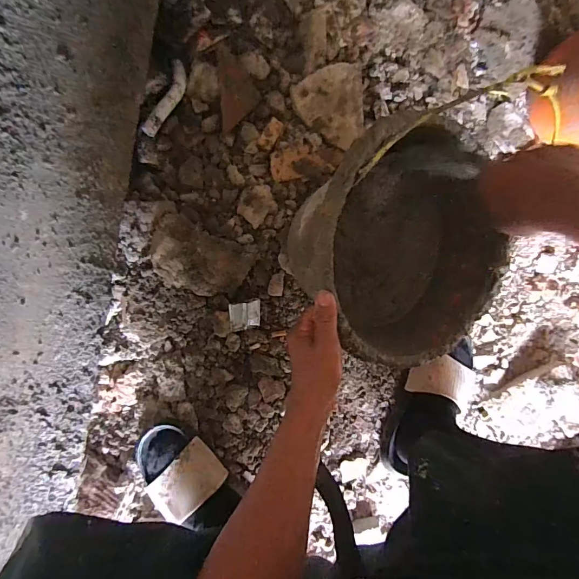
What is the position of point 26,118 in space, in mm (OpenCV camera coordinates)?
(-332, -216, 444)

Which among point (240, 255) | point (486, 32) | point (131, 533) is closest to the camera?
point (131, 533)

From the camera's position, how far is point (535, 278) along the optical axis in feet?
2.218

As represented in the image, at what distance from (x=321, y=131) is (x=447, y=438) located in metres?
0.479

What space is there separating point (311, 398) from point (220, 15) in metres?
0.589

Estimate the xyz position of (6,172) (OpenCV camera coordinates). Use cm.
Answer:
(-35.6, -14.7, 44.2)

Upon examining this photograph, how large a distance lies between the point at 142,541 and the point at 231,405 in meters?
0.284

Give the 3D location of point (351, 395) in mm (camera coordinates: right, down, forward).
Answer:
(106, 182, 640)

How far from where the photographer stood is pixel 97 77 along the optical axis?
17.87 inches

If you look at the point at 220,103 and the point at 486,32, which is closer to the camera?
the point at 220,103

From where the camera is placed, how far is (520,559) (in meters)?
0.334

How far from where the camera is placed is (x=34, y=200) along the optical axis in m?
0.451

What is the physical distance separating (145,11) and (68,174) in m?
0.239

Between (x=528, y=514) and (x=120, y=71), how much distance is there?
660 mm

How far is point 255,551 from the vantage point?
29.9cm

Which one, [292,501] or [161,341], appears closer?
[292,501]

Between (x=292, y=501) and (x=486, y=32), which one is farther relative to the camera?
(x=486, y=32)

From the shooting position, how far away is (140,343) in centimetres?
55.6

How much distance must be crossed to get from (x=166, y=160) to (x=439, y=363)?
1.784 feet

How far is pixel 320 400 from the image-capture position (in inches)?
14.20

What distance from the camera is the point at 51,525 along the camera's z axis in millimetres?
274

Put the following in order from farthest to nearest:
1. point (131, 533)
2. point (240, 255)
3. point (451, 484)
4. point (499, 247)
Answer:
1. point (240, 255)
2. point (499, 247)
3. point (451, 484)
4. point (131, 533)

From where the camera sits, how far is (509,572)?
1.098 feet
